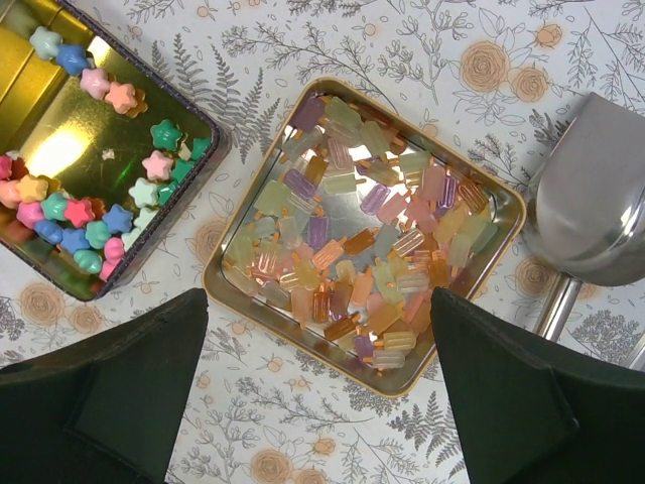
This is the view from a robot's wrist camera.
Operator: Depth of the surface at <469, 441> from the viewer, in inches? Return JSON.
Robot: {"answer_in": 4}
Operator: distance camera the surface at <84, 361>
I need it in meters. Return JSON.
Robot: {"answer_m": 0.08}
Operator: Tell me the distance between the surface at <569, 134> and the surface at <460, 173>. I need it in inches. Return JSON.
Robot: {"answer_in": 4}
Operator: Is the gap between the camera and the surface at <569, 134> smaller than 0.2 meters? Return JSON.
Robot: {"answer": false}
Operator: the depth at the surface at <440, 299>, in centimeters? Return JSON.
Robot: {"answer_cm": 14}
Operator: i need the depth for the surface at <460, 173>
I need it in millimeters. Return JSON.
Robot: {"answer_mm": 319}
